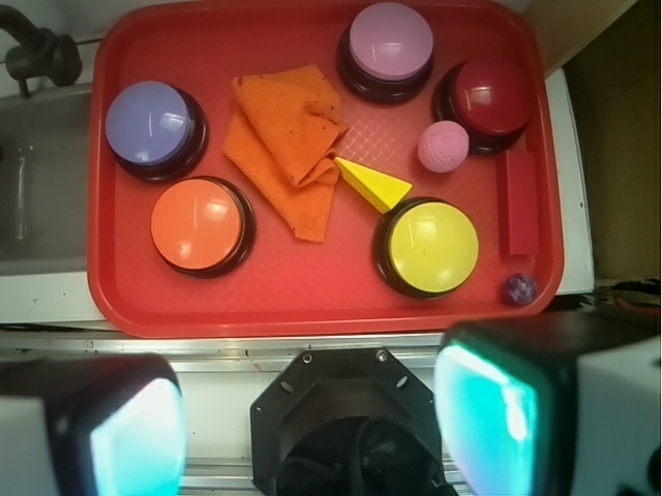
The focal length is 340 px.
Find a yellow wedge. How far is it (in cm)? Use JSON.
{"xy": [372, 185], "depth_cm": 27.5}
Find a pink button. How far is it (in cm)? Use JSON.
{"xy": [390, 42], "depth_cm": 26.9}
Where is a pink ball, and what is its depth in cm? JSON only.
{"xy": [444, 145], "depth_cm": 27.2}
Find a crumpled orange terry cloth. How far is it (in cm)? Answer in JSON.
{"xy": [291, 145], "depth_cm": 27.6}
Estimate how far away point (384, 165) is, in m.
0.302
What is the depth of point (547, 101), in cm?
29.6
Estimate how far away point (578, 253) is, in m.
0.312
